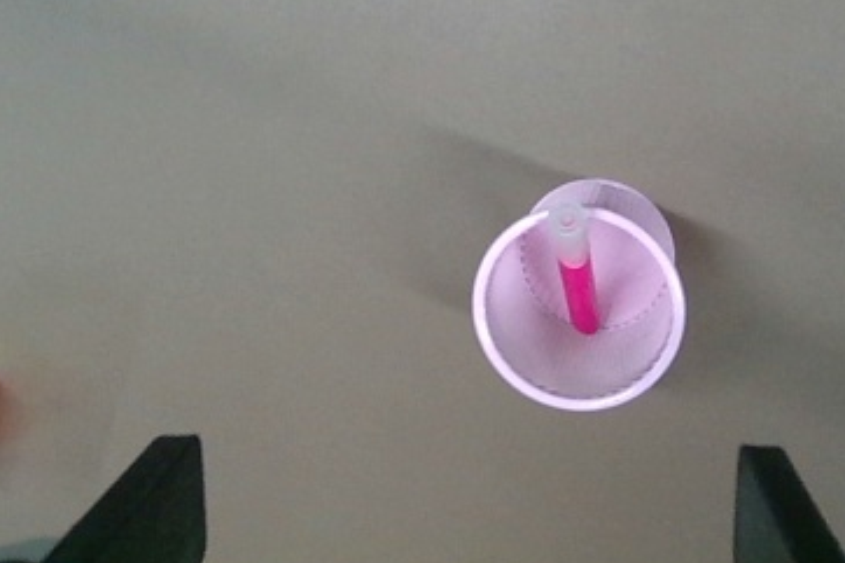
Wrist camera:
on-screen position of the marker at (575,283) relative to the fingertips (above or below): Above
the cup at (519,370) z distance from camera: 398 mm
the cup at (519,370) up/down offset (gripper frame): Down by 53 mm
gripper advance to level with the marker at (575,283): 242 mm
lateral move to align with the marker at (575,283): Right by 31 mm
